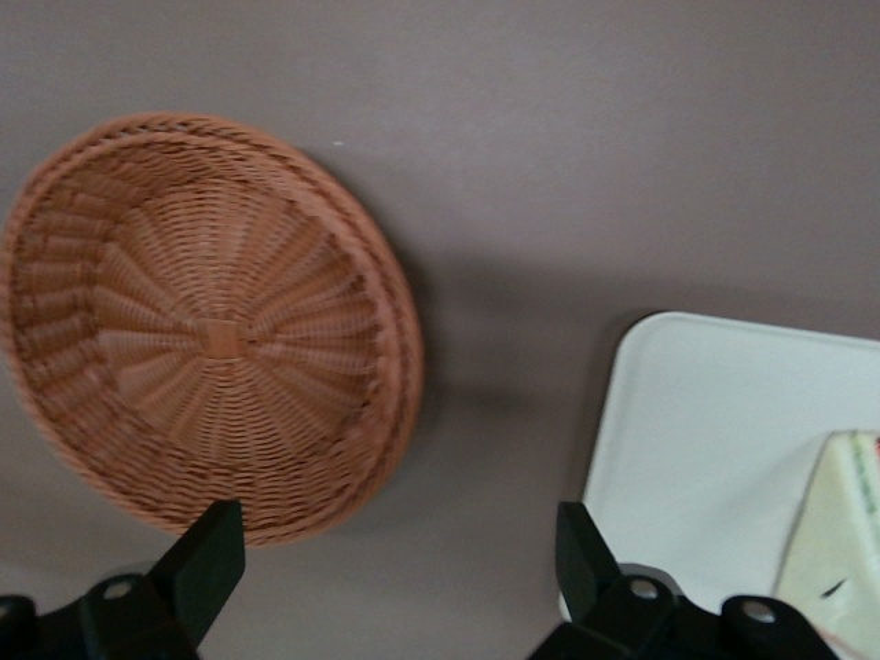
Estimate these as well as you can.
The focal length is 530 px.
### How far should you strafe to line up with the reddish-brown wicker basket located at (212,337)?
Left 6.1 in.

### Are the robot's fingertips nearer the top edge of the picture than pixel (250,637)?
Yes.

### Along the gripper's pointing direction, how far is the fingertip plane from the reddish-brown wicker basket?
9.0 in.

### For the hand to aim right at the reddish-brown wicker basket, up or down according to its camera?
Up.

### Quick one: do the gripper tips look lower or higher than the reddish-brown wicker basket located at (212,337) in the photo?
Lower.

